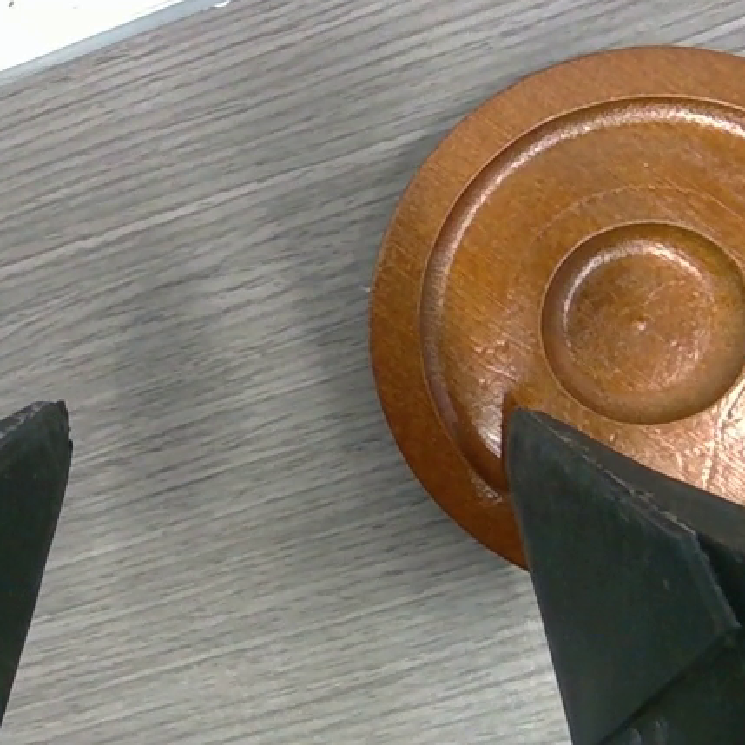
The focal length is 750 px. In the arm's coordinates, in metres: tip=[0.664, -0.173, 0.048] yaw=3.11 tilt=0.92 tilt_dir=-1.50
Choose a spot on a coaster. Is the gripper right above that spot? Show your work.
Coaster: at (664, 275)
Going straight down, the gripper lands at: (297, 416)
Offset right in the picture ≈ 0.075 m
Offset up in the picture ≈ 0.029 m
Picture right, in the arm's axes = (cos(yaw), sin(yaw)) = (cos(3.11), sin(3.11)) = (-1.000, 0.032)
Picture up, in the arm's axes = (-sin(yaw), cos(yaw)) = (-0.032, -1.000)
Move = offset right × picture right + offset up × picture up = 0.075 × (-1.000, 0.032) + 0.029 × (-0.032, -1.000) = (-0.076, -0.027) m
Goal = tip + move = (0.664, -0.173) + (-0.076, -0.027) = (0.588, -0.200) m
Length of the move = √((-0.076)² + (-0.027)²) = 0.081 m
Lined up (within 0.02 m)? 0.081 ≥ 0.02, so no
